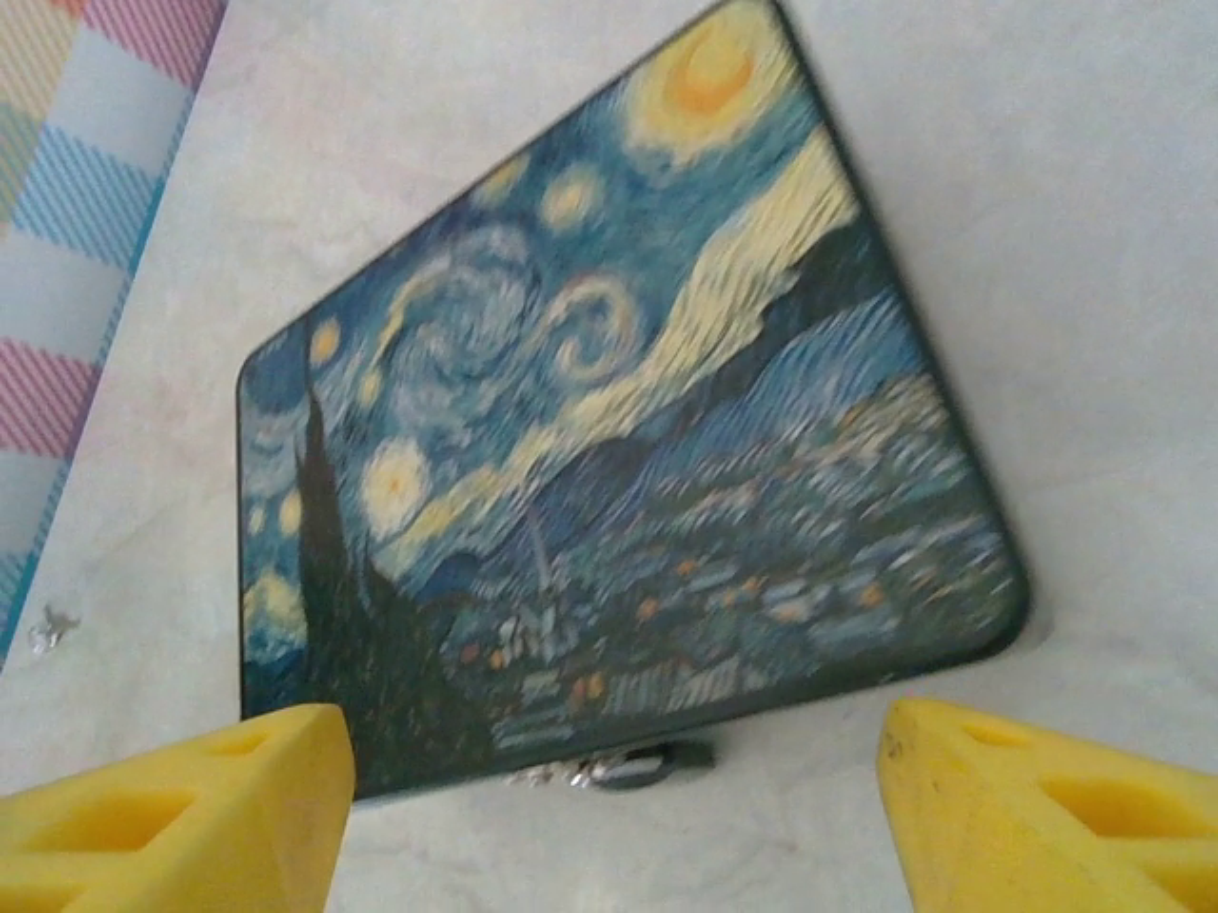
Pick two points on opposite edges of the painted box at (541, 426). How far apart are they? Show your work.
Actual size ≈ 19.2 cm
Edges: (446, 206), (688, 765)
Apparent size = sqrt((688 - 446)^2 + (765 - 206)^2) = 609 px
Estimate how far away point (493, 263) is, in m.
0.228
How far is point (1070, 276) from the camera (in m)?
0.215
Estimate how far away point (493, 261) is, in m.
0.229
